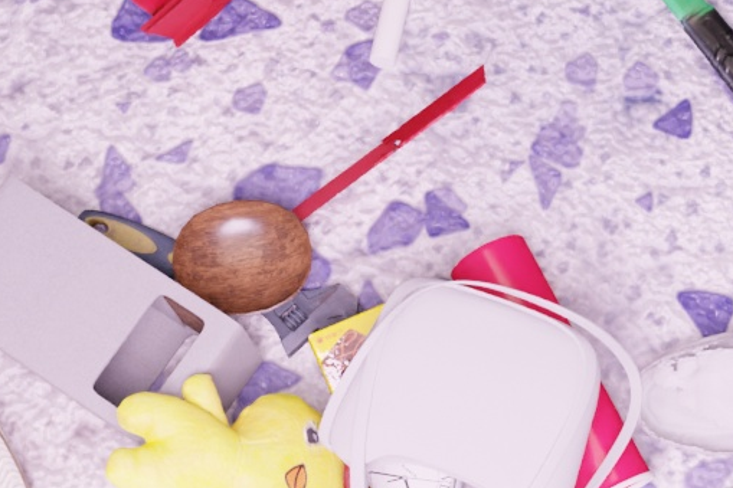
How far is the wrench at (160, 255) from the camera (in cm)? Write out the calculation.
Edges: (79, 217), (360, 307)
Actual size across the view ≈ 24.8 cm
Size in pixels = sqrt((360 - 79)^2 + (307 - 217)^2) = 295 px
Focal length ≈ 1320 px
Distance from the camera = focal length * actual size / size in pixels = 1320 * 24.8 / 295 = 111.0 cm
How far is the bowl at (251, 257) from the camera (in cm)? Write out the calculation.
Edges: (172, 257), (312, 257)
Actual size across the view ≈ 11.5 cm
Size in pixels = 312 - 172 = 140 px
Distance from the camera = focal length * actual size / size in pixels = 1320 * 11.5 / 140 = 108.4 cm
